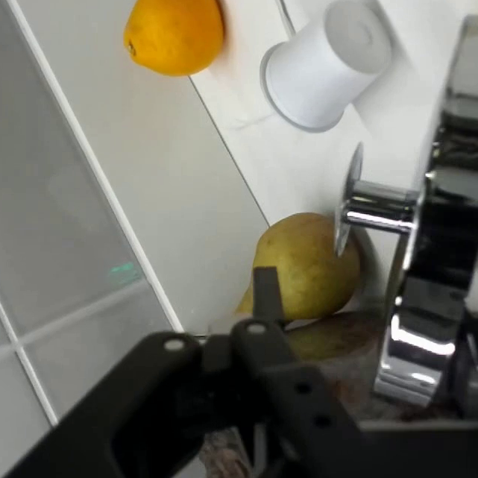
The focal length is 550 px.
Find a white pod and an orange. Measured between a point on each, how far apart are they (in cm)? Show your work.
White pod: pixel (326, 70), depth ≈ 24.0 cm
Orange: pixel (176, 24), depth ≈ 34.0 cm
Offset in the image plane ≈ 9.7 cm
Depth offset = 34.0 - 24.0 = 10.0 cm
Straight-line distance = √(offset in the image plane² + depth offset²) = √(9.7² + 10.0²) = 13.9 cm
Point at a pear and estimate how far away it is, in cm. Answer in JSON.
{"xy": [311, 266], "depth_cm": 31.9}
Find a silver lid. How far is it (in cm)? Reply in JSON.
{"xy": [446, 215], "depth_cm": 12.7}
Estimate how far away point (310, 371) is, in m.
0.10
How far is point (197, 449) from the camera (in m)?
0.12
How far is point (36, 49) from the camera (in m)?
0.42
